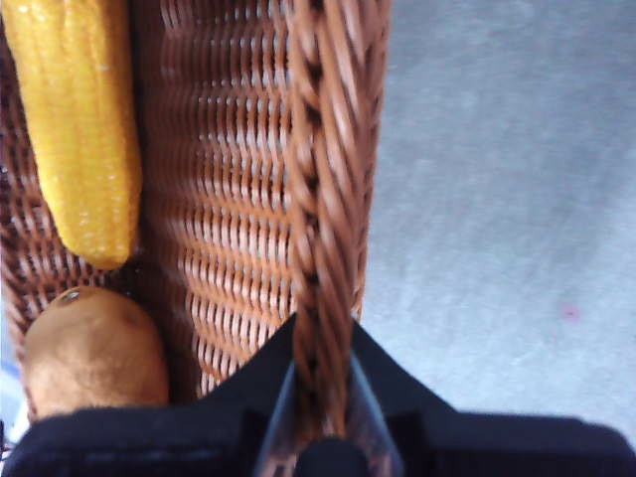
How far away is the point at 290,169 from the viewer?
0.334 ft

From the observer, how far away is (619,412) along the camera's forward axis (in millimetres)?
274

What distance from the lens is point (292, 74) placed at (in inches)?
3.81

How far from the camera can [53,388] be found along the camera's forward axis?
0.588 feet

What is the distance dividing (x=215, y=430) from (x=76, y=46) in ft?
0.56

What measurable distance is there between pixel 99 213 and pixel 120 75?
0.193 feet

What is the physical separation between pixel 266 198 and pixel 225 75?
5.0 cm

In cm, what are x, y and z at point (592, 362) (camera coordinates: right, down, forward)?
(16.4, 7.7, 27.6)

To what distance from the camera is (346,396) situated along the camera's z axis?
0.354ft

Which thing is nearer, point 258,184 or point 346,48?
point 346,48

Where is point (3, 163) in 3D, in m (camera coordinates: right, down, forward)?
(-0.147, -0.034, 0.204)

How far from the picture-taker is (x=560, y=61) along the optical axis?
25.8 centimetres

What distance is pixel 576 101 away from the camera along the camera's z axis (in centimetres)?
25.8

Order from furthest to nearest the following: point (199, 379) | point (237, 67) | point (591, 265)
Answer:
point (591, 265)
point (199, 379)
point (237, 67)

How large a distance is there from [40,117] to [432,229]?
0.735ft

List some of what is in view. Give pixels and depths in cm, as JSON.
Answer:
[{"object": "yellow corn cob", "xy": [79, 128], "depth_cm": 18.1}, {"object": "rounded tan-brown potato", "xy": [94, 354], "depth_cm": 18.4}]

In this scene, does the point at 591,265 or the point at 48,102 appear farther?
the point at 591,265

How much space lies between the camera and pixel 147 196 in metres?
0.21
